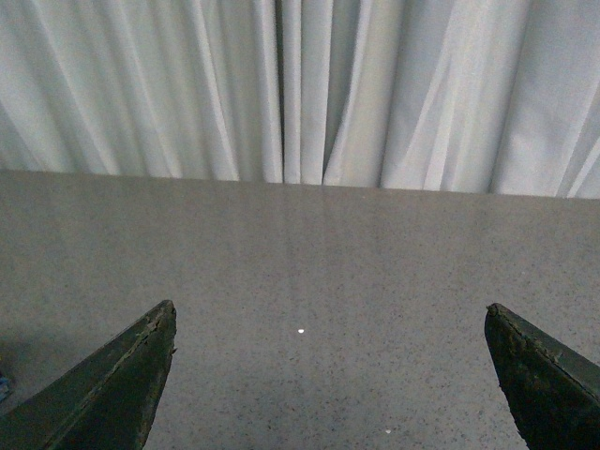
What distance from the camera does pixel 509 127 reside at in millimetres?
574

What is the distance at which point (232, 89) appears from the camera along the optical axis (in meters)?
0.647

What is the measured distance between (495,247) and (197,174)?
552mm

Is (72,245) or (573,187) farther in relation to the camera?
(573,187)

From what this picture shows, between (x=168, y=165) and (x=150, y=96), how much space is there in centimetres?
13.4

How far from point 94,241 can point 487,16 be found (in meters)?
0.636

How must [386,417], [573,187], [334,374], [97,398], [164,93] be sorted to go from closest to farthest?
1. [97,398]
2. [386,417]
3. [334,374]
4. [573,187]
5. [164,93]

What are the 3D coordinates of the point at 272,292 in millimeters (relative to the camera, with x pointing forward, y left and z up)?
(450, 34, -77)

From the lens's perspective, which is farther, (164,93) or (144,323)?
(164,93)

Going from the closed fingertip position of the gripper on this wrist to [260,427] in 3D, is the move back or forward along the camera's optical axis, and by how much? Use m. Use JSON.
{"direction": "forward", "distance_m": 0.209}

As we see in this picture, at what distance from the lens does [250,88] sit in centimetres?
63.6

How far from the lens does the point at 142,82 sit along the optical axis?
0.638 metres

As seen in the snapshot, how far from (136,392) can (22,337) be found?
425mm

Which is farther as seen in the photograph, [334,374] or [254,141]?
[254,141]

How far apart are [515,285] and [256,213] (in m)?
0.382

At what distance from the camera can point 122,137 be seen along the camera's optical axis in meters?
0.734

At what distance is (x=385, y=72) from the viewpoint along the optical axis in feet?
1.868

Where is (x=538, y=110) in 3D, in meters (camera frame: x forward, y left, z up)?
(0.535, -0.345, 0.173)

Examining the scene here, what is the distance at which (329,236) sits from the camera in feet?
1.807

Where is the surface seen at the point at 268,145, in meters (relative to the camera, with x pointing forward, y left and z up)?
(0.665, 0.056, 0.149)

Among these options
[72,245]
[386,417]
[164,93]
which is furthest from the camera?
[164,93]

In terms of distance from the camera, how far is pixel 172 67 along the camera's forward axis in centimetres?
64.4

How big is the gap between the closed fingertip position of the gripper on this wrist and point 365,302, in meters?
0.344

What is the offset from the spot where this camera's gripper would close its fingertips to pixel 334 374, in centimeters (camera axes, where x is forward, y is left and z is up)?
(25.1, -2.4, -11.4)

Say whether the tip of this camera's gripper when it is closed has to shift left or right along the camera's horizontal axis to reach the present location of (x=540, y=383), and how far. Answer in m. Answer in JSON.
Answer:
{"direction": "right", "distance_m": 0.043}

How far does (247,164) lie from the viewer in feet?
2.361

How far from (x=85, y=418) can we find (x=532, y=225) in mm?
628
